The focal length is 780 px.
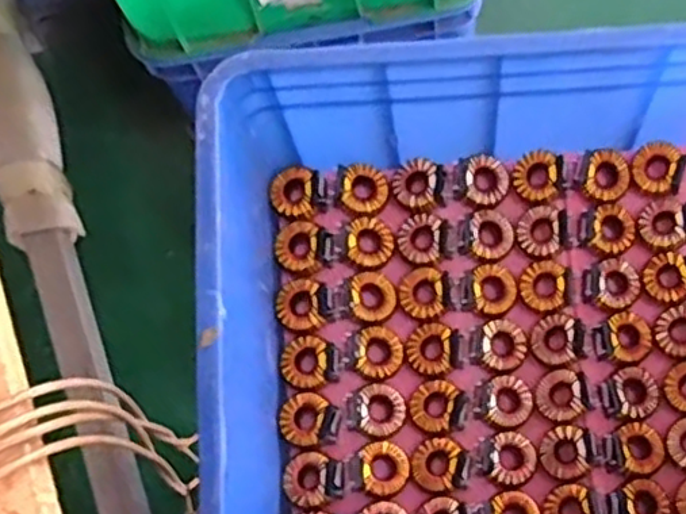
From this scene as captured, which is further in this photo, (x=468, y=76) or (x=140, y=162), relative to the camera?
(x=140, y=162)

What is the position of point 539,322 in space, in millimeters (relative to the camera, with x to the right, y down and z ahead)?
(181, 60, 698)

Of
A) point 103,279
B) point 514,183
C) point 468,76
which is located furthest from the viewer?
point 103,279

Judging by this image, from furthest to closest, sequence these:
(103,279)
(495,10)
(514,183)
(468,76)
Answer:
(495,10), (103,279), (514,183), (468,76)

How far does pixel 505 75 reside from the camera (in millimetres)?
647

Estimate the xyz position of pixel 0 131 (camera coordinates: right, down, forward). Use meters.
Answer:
(-0.369, -0.128, 0.980)

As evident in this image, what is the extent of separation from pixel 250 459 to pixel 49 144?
539 millimetres

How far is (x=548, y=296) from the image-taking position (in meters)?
0.702

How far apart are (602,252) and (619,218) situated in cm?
3.5

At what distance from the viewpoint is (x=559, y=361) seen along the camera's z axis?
0.673 meters

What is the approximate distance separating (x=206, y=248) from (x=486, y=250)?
0.260 m

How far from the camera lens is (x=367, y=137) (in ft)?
2.427

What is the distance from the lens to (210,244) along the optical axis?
59.9 cm

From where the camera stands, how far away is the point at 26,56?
1042 mm

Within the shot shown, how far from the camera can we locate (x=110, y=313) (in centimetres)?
106.7

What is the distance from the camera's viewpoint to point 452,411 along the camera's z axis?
67.2 cm

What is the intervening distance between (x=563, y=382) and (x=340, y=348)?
0.202 metres

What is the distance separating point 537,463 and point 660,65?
0.342m

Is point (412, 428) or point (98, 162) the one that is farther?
point (98, 162)

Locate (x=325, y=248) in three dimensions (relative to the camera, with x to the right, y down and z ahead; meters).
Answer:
(-0.012, -0.005, 0.736)

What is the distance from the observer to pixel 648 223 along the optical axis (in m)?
0.714

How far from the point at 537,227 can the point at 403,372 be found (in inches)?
7.39

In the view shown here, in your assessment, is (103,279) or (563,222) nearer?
(563,222)
